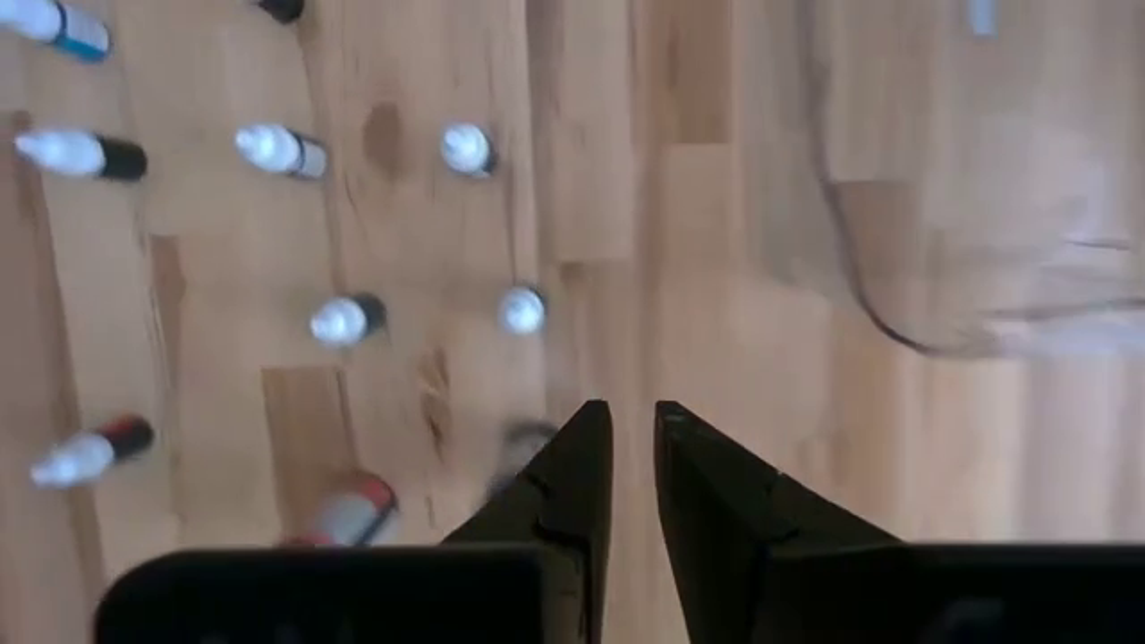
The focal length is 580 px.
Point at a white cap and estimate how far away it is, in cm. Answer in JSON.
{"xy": [340, 324], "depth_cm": 22.8}
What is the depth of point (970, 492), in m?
0.276
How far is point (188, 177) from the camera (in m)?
0.257
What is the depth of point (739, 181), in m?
0.258
